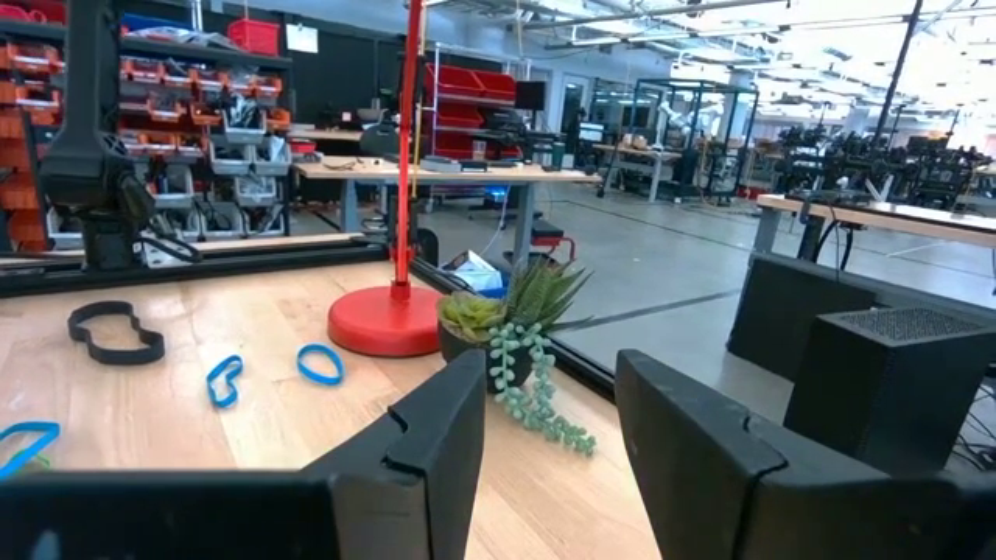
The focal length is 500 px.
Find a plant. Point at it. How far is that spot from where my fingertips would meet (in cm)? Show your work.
Where the fingertips would meet: at (549, 367), depth ≈ 10.9 cm
Plant: at (469, 311), depth ≈ 44.6 cm
Forward = object depth - fingertip depth = 44.6 - 10.9 = 33.7 cm
Right of the fingertips ≈ -3.8 cm
Down from the fingertips ≈ 0.8 cm
Distance = sqrt(forward^2 + right^2 + down^2) = sqrt(33.7^2 + (-3.8)^2 + 0.8^2) = 33.9 cm
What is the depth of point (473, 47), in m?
5.110
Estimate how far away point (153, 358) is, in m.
0.457
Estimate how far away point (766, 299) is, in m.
2.475
